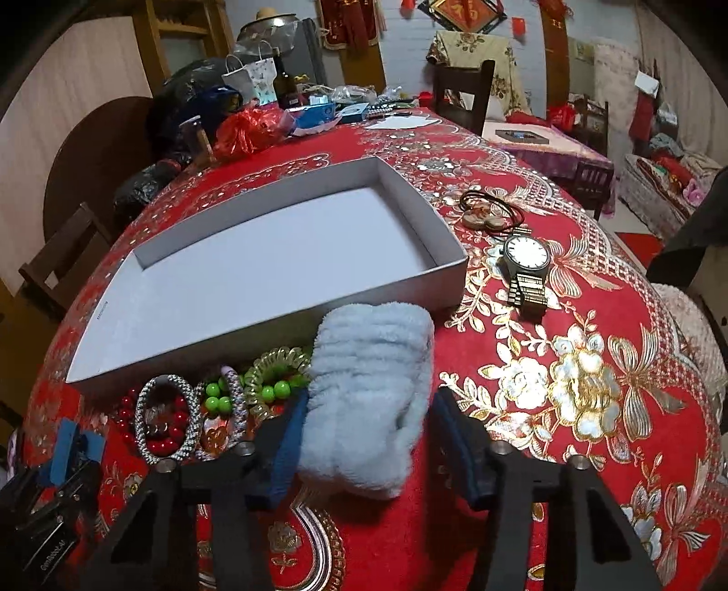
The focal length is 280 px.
**Question:** How far is the white box at pixel [268, 268] from where the picture was taken?
**Answer:** 21.9 cm

**Question:** Could a parallel gripper set to 2.8 cm close around the fluffy pale-blue scrunchie at pixel [368, 395]? Return a boolean.
**Answer:** False

